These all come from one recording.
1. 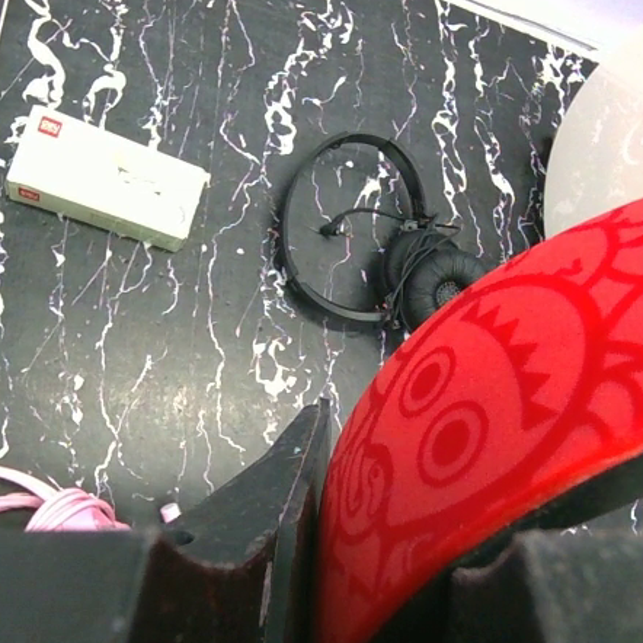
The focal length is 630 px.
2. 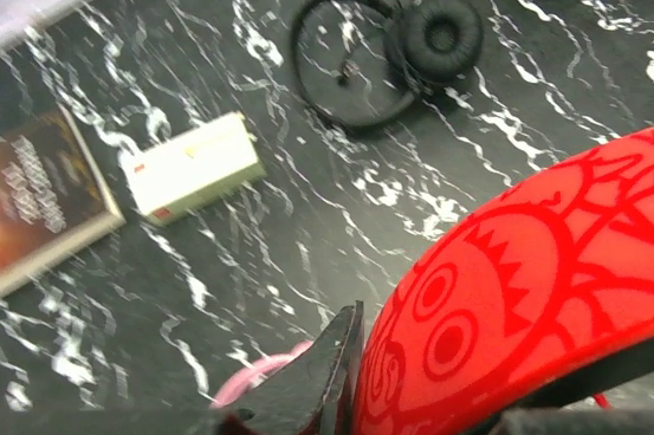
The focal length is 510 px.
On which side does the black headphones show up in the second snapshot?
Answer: Right.
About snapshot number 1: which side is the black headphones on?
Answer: Right.
